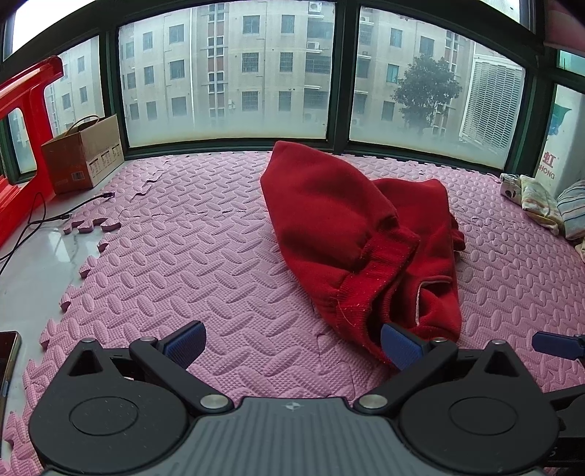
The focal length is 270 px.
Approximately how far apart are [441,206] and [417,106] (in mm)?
492

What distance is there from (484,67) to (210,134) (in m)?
0.80

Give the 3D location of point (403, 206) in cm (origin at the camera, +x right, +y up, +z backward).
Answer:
(12.6, 5.9, -29.1)

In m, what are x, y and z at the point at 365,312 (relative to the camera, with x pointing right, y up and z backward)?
(0.048, -0.037, -0.179)

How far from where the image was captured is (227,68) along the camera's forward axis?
52.8 cm

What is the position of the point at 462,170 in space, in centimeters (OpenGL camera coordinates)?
(46.2, 24.0, -61.6)

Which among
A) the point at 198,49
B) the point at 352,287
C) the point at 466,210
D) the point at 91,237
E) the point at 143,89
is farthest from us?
the point at 143,89

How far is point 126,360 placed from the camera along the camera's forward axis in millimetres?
80

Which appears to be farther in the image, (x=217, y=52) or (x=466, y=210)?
(x=217, y=52)

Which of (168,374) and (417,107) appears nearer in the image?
(168,374)

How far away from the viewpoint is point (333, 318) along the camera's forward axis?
0.687 feet

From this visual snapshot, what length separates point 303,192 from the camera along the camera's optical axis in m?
0.27

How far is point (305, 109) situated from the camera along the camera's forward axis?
604 mm

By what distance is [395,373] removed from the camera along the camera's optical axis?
18.7 centimetres

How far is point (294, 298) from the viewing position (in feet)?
0.82

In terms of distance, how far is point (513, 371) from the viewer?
6.3 cm

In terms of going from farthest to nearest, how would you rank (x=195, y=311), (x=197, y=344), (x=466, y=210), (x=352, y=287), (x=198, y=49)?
1. (x=198, y=49)
2. (x=466, y=210)
3. (x=195, y=311)
4. (x=352, y=287)
5. (x=197, y=344)

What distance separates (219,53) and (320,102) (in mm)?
282

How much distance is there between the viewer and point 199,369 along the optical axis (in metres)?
0.19

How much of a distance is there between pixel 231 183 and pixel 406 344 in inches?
16.02

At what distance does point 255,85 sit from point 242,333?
1.949 feet

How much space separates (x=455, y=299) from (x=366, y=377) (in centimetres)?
11.9

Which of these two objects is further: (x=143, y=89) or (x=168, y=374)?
(x=143, y=89)
